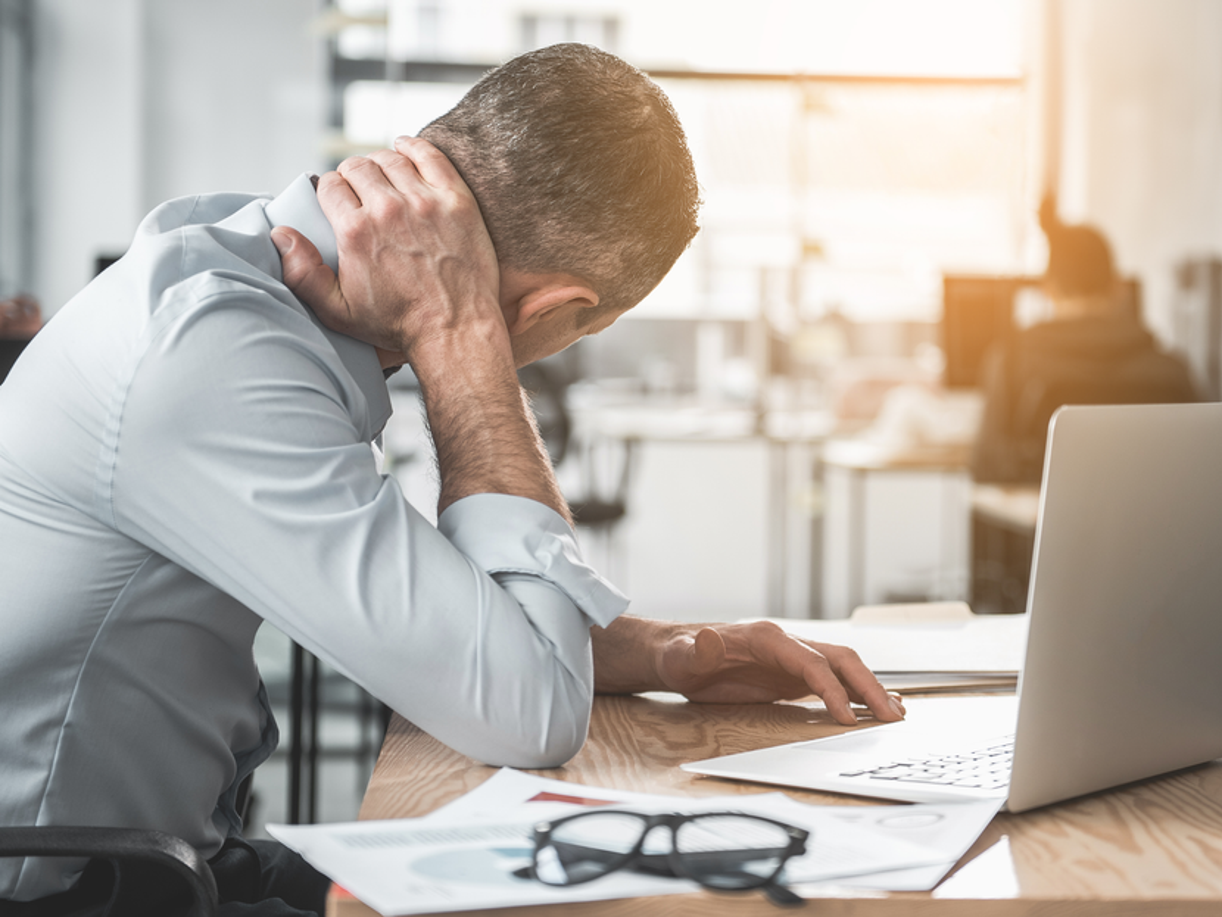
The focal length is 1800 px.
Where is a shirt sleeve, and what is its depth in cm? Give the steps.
Pixel: (349, 533)
Edge pixels: (140, 361), (583, 723)
Size in pixels = √((583 − 140)² + (723 − 361)²) = 572 px
Real size ≈ 34.4 cm
Distance = focal length × real size ÷ size in pixels = 1800 × 34.4 ÷ 572 = 108.3 cm
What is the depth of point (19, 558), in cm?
112.3
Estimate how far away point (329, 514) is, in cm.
107.3
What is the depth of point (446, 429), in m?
1.204
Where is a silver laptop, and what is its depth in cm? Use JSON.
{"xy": [1093, 620], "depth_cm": 103.9}
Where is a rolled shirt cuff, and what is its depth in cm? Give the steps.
Pixel: (529, 549)
Edge pixels: (451, 504), (627, 607)
Size in pixels = √((627 − 451)² + (607 − 504)²) = 204 px
Real size ≈ 13.0 cm
Distance = focal length × real size ÷ size in pixels = 1800 × 13.0 ÷ 204 = 114.7 cm
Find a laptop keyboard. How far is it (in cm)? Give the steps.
Pixel: (951, 769)
Edge pixels: (842, 776), (1009, 763)
Size in pixels = √((1009 − 842)² + (776 − 763)²) = 168 px
Real size ≈ 10.2 cm
Distance = focal length × real size ÷ size in pixels = 1800 × 10.2 ÷ 168 = 109.3 cm
